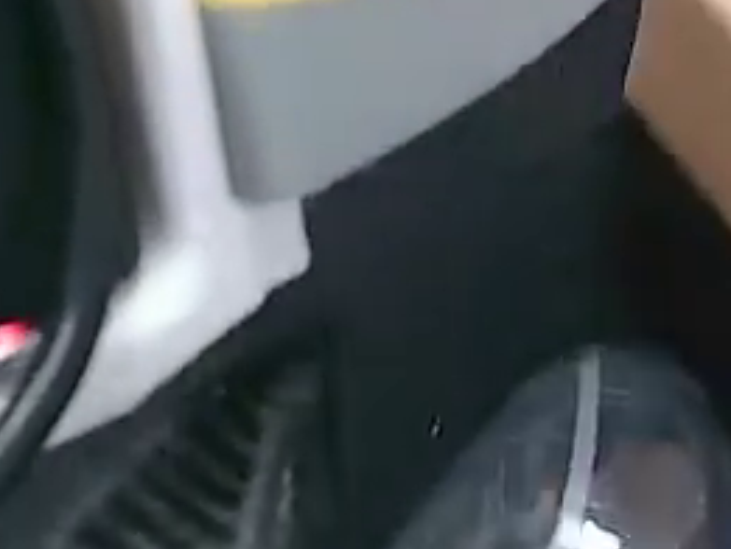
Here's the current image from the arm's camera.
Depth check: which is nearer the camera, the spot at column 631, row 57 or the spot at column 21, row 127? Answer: spot at column 21, row 127
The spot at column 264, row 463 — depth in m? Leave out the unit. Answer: 0.110
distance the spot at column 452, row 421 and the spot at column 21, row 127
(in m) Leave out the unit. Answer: 0.130
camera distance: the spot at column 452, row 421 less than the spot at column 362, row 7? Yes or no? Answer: no
